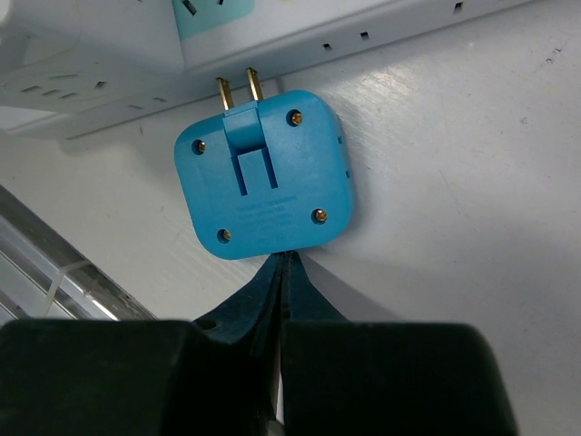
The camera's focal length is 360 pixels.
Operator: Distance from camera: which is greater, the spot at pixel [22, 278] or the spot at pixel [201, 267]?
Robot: spot at pixel [22, 278]
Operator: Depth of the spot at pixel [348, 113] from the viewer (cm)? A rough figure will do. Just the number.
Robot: 14
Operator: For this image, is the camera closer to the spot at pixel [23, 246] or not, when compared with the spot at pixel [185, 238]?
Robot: No.
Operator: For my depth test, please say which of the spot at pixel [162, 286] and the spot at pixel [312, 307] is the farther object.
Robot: spot at pixel [162, 286]
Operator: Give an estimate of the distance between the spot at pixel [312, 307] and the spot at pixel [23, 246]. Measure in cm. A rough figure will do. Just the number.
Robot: 20
